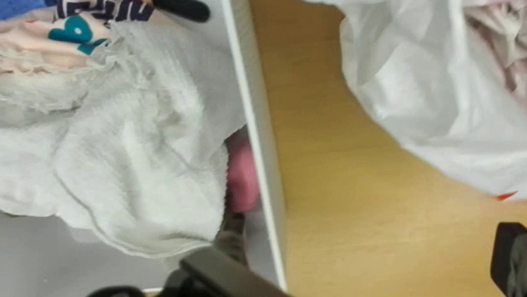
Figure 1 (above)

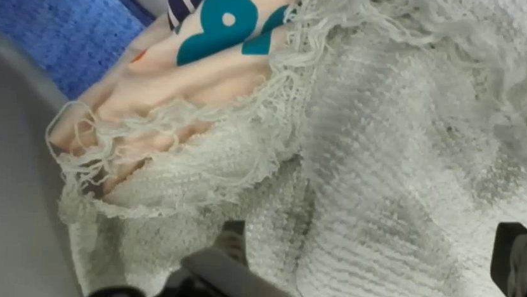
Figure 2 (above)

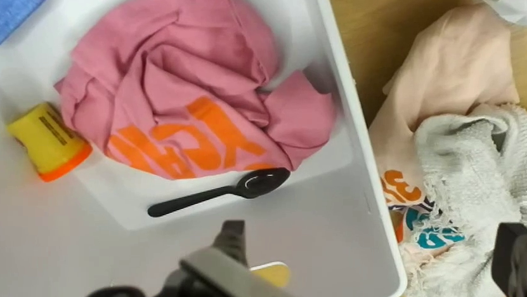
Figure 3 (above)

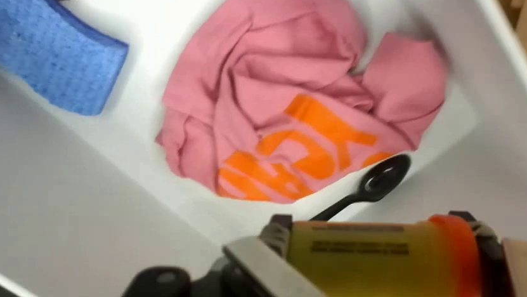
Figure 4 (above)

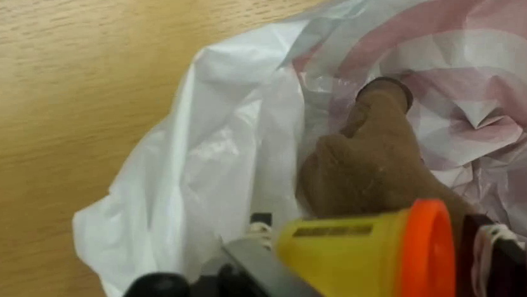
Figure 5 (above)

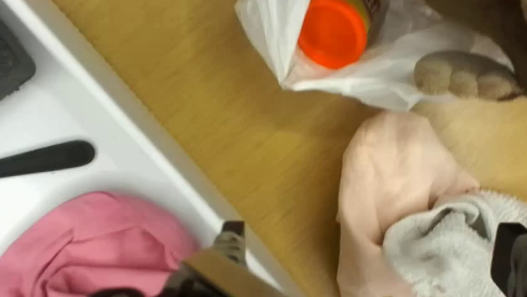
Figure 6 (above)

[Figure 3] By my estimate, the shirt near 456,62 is 35.6 cm from the camera.
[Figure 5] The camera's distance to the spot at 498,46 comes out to 28.1 cm.
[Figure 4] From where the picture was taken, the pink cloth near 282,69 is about 34.4 cm away.
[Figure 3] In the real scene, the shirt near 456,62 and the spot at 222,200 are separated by 26.4 cm, point to point.
